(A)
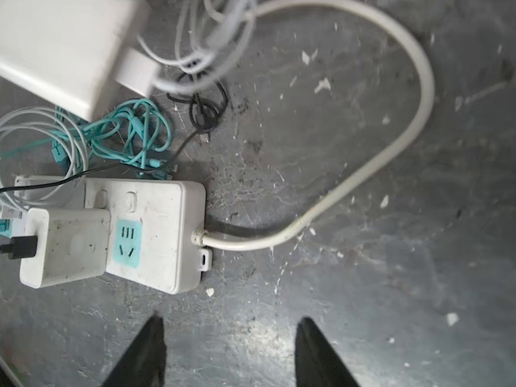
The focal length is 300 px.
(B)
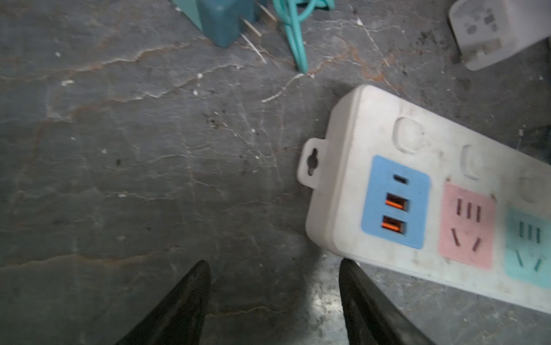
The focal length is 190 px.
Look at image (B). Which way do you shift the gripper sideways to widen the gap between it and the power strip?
Left
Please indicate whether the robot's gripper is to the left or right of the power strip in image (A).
Right
